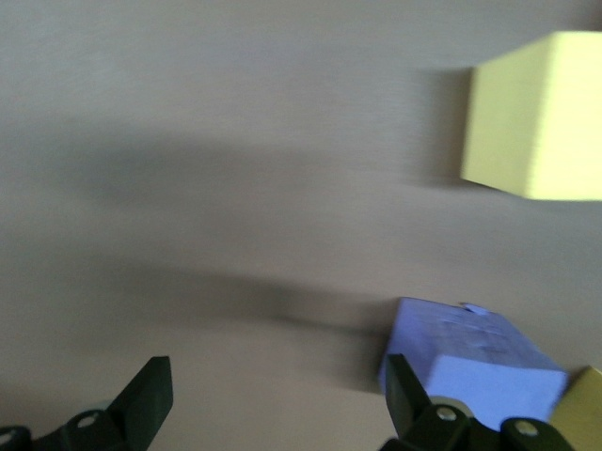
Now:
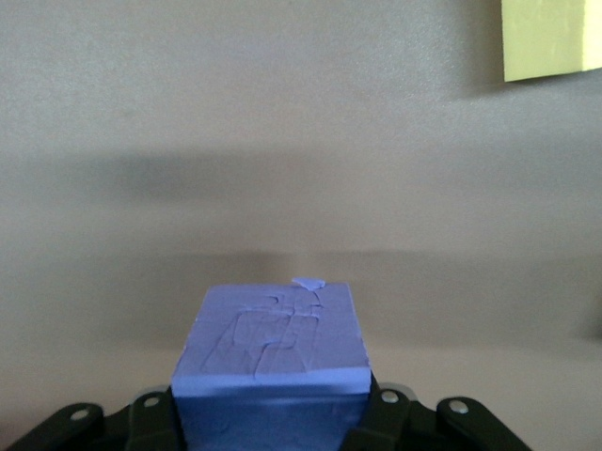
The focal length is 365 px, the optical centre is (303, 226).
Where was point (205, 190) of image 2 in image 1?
[141, 217]
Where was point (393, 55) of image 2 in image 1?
[360, 128]
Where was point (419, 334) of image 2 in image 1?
[335, 406]
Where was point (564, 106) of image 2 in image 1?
[512, 214]
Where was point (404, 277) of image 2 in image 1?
[331, 347]
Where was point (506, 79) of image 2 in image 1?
[461, 176]
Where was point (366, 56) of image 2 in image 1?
[333, 122]
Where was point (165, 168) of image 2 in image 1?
[102, 185]
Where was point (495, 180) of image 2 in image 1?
[436, 270]
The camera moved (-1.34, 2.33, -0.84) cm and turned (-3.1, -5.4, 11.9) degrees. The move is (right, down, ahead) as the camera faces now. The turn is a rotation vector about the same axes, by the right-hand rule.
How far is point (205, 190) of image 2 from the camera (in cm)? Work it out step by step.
Same point in image 1: (141, 217)
Lens distortion: small
With the camera's turn undone = (141, 217) rotated by (3.1, 5.4, -11.9) degrees = (180, 227)
Shift in y = 227 - 190 = 37 px
Pixels from centre = 227 - 226 = 1 px
Depth = (focal length · move down - pixels from centre · move ahead) / shift = (365 · 2.33 - 1 · (-0.84)) / 37 = (850.45 - (-0.84)) / 37 = 851.29 / 37 = 23.0 cm
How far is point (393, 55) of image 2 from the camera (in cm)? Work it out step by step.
Same point in image 1: (360, 128)
Lens distortion: small
With the camera's turn undone = (360, 128) rotated by (3.1, 5.4, -11.9) degrees = (372, 91)
Shift in y = 91 - 55 = 36 px
Pixels from centre = 91 - 226 = -135 px
Depth = (focal length · move down - pixels from centre · move ahead) / shift = (365 · 2.33 - (-135) · (-0.84)) / 36 = (850.45 - 113.4) / 36 = 737.05 / 36 = 20.5 cm
